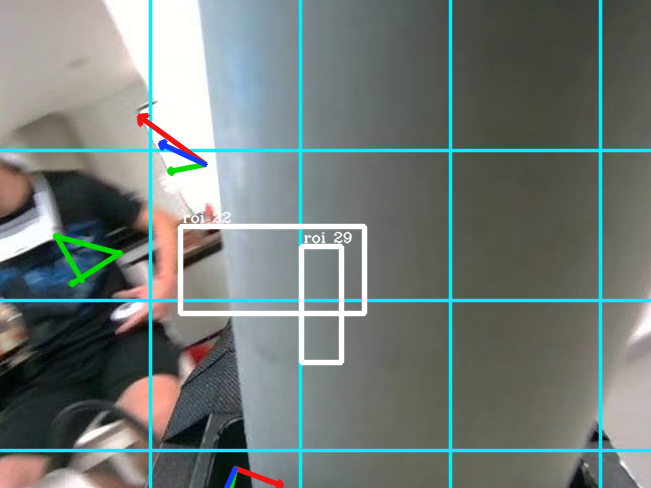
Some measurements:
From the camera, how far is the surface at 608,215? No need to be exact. 47mm.
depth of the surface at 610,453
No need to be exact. 68mm.
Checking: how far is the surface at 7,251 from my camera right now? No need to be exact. 977mm.
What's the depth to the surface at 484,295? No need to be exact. 48mm.
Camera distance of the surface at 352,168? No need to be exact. 47mm.
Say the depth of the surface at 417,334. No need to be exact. 50mm.
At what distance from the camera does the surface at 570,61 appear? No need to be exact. 42mm.
